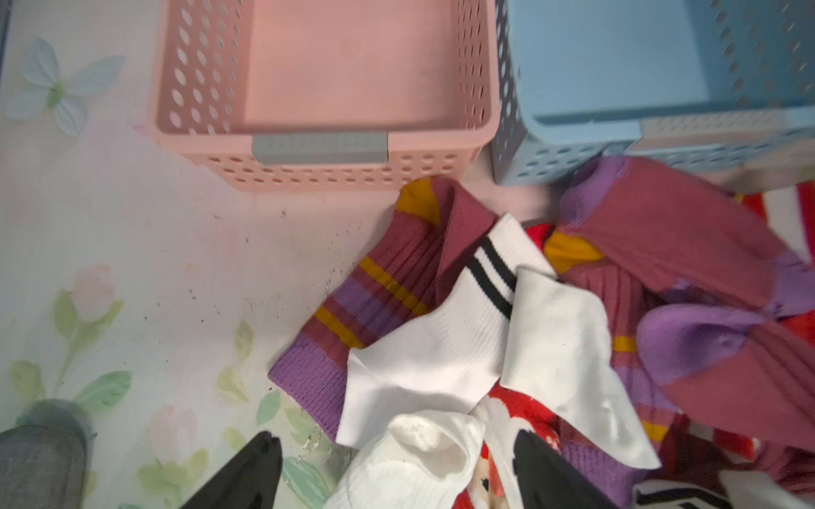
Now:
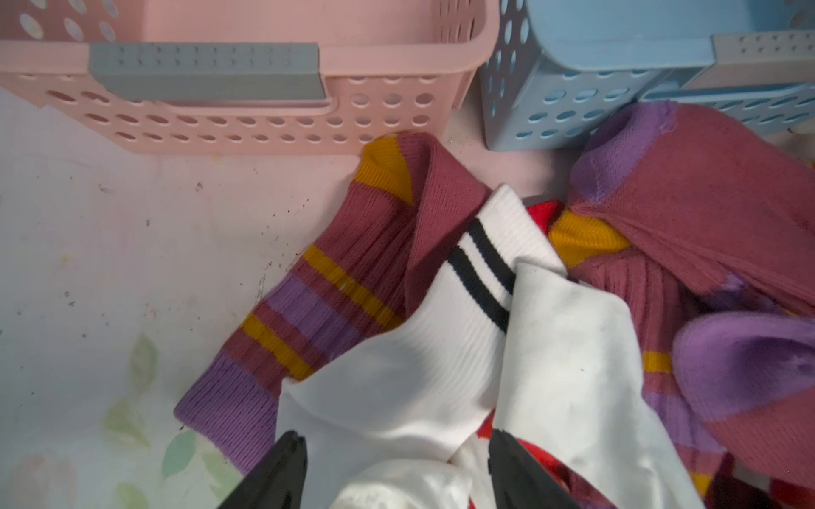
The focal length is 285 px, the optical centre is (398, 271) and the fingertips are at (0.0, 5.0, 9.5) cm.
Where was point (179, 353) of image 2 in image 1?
[269, 334]
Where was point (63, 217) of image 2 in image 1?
[188, 236]
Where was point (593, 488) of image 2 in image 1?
[573, 429]
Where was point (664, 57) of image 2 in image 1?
[608, 134]
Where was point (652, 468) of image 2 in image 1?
[610, 407]
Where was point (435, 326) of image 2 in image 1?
[457, 314]
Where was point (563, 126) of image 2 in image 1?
[552, 169]
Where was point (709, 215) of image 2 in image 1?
[659, 234]
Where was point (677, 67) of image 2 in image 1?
[617, 140]
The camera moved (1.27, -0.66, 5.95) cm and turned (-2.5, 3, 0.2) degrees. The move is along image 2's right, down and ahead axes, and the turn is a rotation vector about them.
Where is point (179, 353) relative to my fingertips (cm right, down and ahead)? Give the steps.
Match in image 1: (269, 334)
Lens distortion: small
Without the rotation = (269, 334) rotated by (2.5, -3, -0.2) degrees = (252, 323)
Shift in x = 252 − 179 = 73 px
Pixels from centre = 252 − 398 = -146 px
Depth = (focal length × move right − pixels from centre × move ahead) / shift = (285 × 1.27 − (-146) × 5.95) / 73 = (361.95 − (-868.7)) / 73 = 1230.65 / 73 = 16.9 cm
Right of the camera ≈ -13.0 cm
Down from the camera ≈ 4.5 cm
Offset = (right, down, depth) − fingertips = (-13.0, 4.5, 16.9) − (0.0, 5.0, 9.5) = (-13.0, -0.5, 7.4) cm
Would the fingertips close on that exact spot? no
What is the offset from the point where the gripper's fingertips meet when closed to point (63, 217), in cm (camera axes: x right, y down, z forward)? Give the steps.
Match in image 1: (188, 236)
Lens distortion: small
Without the rotation = (188, 236) rotated by (2.5, -3, -0.2) degrees = (162, 222)
Shift in x = 162 − 63 = 99 px
Pixels from centre = 162 − 398 = -236 px
Depth = (focal length × move right − pixels from centre × move ahead) / shift = (285 × 1.27 − (-236) × 5.95) / 99 = (361.95 − (-1404.2)) / 99 = 1766.15 / 99 = 17.8 cm
Right of the camera ≈ -20.9 cm
Down from the camera ≈ -3.2 cm
Offset = (right, down, depth) − fingertips = (-20.9, -3.2, 17.8) − (0.0, 5.0, 9.5) = (-20.9, -8.2, 8.3) cm
Would the fingertips close on that exact spot? no
